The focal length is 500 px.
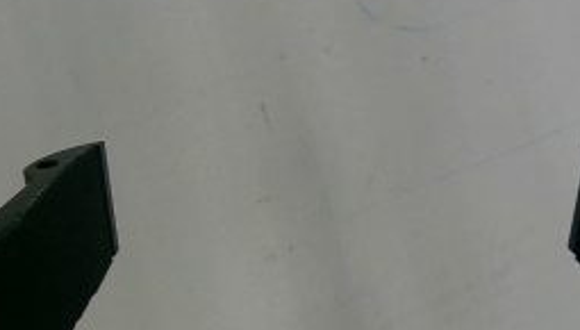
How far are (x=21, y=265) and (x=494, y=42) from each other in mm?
243

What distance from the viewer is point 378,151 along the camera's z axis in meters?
0.246

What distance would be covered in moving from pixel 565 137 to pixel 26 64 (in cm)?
27.2

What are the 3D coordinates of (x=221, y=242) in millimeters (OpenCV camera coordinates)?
(-33, 37, 241)

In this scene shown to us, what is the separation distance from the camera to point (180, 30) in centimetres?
24.1

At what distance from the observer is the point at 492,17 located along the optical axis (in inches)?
9.83

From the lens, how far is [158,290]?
9.42 inches

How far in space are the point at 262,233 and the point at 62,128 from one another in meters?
0.109

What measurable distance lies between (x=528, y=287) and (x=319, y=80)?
0.145 metres

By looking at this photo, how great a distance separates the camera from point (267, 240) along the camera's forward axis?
0.794ft

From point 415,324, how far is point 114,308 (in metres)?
0.144

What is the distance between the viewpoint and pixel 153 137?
0.240m

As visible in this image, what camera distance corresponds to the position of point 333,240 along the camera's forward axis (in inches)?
9.60

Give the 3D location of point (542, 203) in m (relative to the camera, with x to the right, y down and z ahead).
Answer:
(0.127, 0.019, 0.250)

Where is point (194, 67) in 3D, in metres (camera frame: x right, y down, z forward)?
(-0.047, -0.048, 0.242)

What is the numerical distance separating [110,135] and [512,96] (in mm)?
202

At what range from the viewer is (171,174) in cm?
24.0

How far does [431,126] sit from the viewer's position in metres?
0.247
